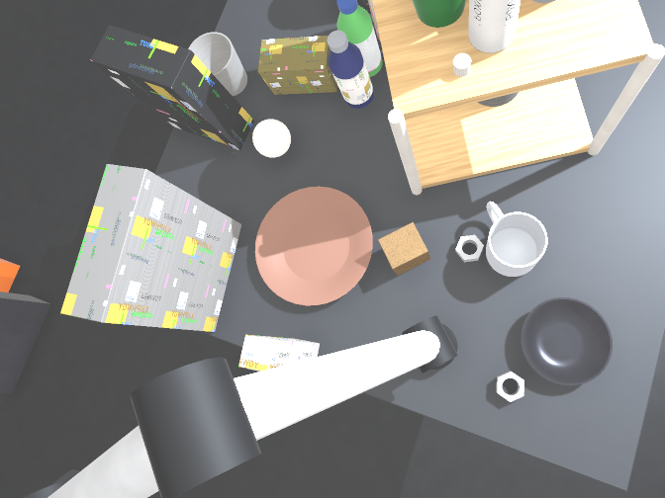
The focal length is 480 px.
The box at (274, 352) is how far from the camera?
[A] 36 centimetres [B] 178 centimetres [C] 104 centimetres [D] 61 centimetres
D
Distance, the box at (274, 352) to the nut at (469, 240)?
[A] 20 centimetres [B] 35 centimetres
B
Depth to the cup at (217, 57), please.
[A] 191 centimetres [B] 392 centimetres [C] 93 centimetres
C
